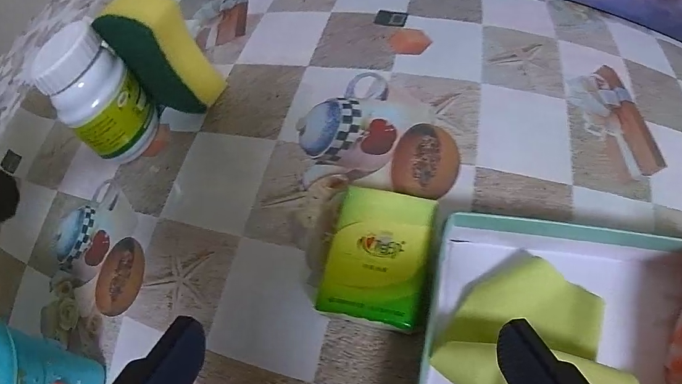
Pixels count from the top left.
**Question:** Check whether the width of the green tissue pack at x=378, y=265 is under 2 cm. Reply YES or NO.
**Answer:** NO

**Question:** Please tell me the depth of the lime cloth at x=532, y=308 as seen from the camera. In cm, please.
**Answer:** 16.4

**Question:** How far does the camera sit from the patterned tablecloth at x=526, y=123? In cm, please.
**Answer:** 21.7

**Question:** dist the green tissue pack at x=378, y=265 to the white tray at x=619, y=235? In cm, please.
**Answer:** 12.5

